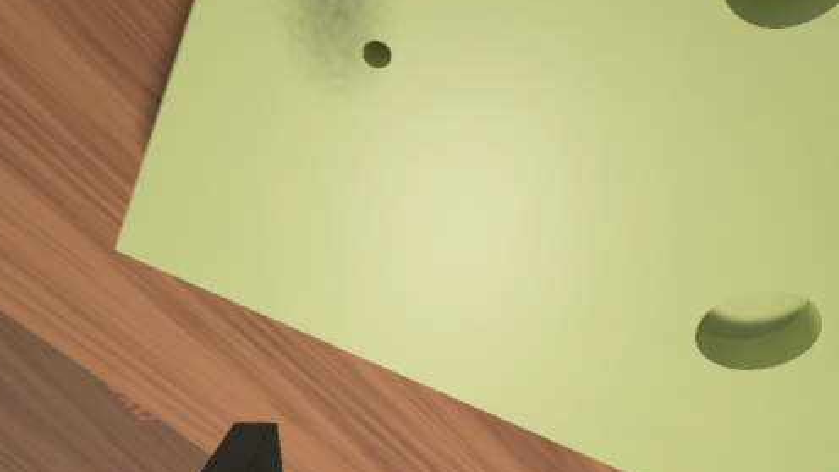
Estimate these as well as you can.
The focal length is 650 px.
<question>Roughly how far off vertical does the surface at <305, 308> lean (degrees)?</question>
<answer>90 deg</answer>
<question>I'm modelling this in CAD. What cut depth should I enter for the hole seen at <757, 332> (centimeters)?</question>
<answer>0.9 cm</answer>
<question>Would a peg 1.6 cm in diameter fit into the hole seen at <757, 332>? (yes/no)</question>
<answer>yes</answer>
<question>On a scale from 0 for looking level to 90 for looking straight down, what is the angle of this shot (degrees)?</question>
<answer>49 deg</answer>
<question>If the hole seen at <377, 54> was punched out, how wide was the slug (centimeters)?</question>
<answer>0.5 cm</answer>
